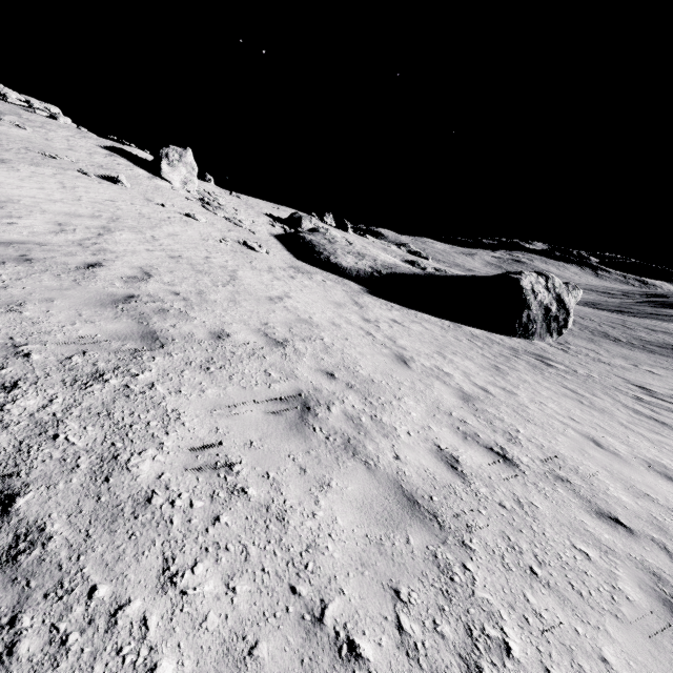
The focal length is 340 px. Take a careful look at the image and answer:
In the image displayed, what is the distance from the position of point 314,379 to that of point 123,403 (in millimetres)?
2659

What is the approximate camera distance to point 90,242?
9.57 metres

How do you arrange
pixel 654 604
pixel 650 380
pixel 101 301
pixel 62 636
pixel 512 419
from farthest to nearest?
1. pixel 650 380
2. pixel 512 419
3. pixel 101 301
4. pixel 654 604
5. pixel 62 636

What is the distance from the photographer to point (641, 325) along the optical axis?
4397 centimetres

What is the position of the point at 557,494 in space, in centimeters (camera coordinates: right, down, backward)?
(276, 197, -420)

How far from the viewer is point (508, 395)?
788 centimetres

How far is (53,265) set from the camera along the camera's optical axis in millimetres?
6754

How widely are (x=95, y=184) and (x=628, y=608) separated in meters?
22.7

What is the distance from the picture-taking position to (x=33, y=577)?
1.80 meters

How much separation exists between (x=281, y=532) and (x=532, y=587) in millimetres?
2086

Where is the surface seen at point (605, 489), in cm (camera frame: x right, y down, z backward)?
(372, 212, -466)

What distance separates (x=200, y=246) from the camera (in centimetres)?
1466

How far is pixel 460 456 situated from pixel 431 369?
3.78m

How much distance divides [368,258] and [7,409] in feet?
87.3

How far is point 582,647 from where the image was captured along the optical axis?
2.35 m

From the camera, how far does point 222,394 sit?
160 inches

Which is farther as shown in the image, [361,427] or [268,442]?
[361,427]

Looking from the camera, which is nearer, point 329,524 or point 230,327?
point 329,524

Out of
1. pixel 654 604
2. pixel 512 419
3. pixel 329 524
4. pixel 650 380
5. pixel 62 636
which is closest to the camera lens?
pixel 62 636

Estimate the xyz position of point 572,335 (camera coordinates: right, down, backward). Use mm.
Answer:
(21770, -48, -31031)

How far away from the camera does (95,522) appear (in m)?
2.17

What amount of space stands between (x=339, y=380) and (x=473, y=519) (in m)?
2.85

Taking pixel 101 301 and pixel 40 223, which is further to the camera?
pixel 40 223
